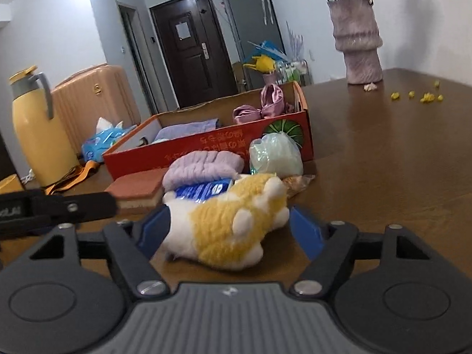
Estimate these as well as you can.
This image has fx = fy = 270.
[request] Suppose a haze effect is added that grows stronger toward the top of the picture; which of the blue packet seen at (204, 189) or the vase looks hazier?
[reply] the vase
[request] If the arm slides the plush toy to the right in the image, does that move it away from or toward the vase?
[reply] toward
[request] Which way do you tap the vase, left or right in this view, to open the gap between it and the blue packet seen at (204, 189)?
[reply] right
[request] If the gripper always grabs whichever remaining object is closest to the camera, would it grab the plush toy later than the vase?
[reply] no
[request] Reading the image from its top edge downward, does the vase come after the plush toy?
[reply] no
